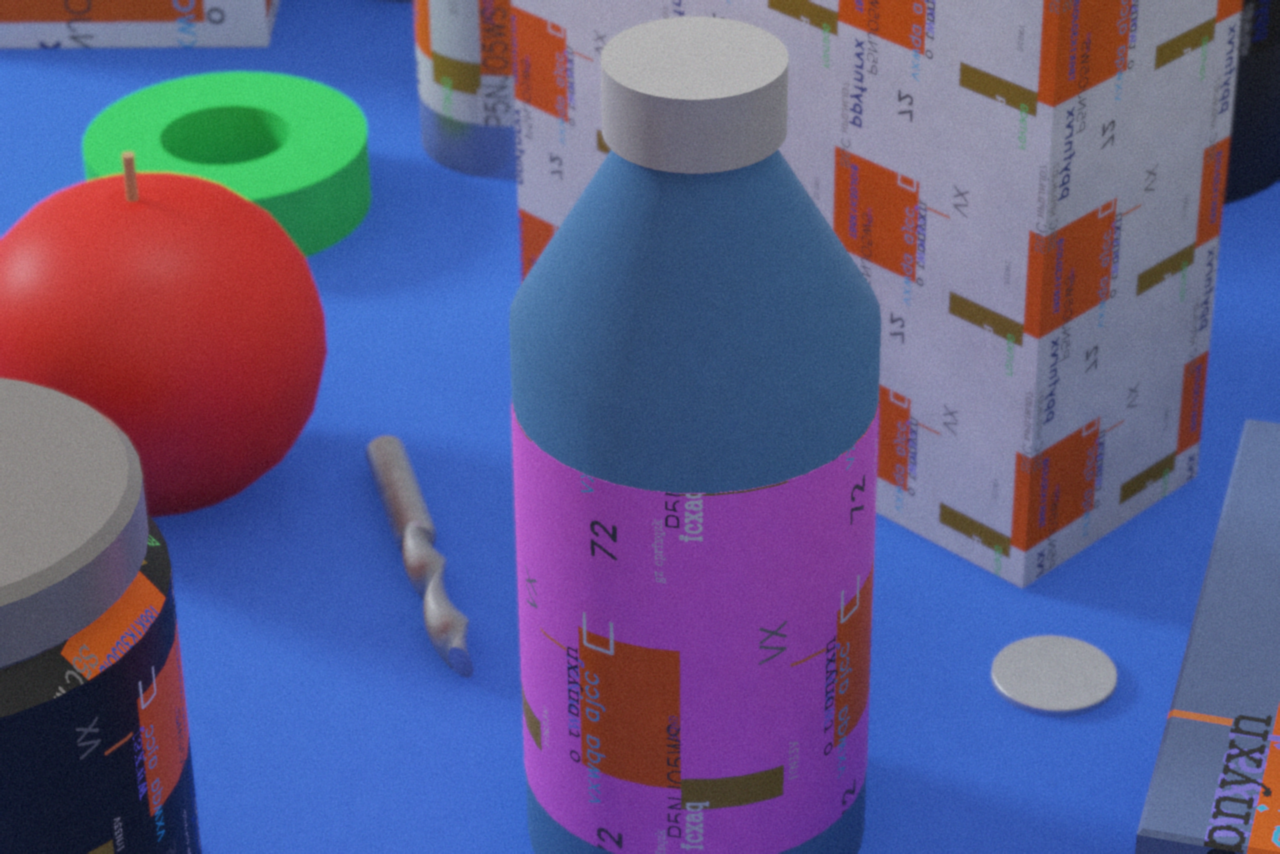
Question: Please report the distance between the lens and point (180, 286).
Answer: Around 0.653 meters.

Question: Tell me if point (906, 175) is beyond 1 meter from the camera.
Answer: No

Question: What's the camera's distance to point (710, 76)?
Answer: Its depth is about 0.517 meters.

Question: Under 1 meter from the camera, the coin at (1054, 676)?
Answer: Yes

Question: Measure point (37, 588) to point (767, 260), straight line.
Answer: Roughly 0.126 meters in a straight line.

Question: Does point (235, 340) appear deeper in the image than the bottle at (695, 476)?
Answer: Yes

Question: Is the camera closer to point (464, 262) than to point (767, 260)?
Answer: No

Question: If I'm looking through this camera, how far away is point (37, 588)?
Answer: Close to 0.506 meters.

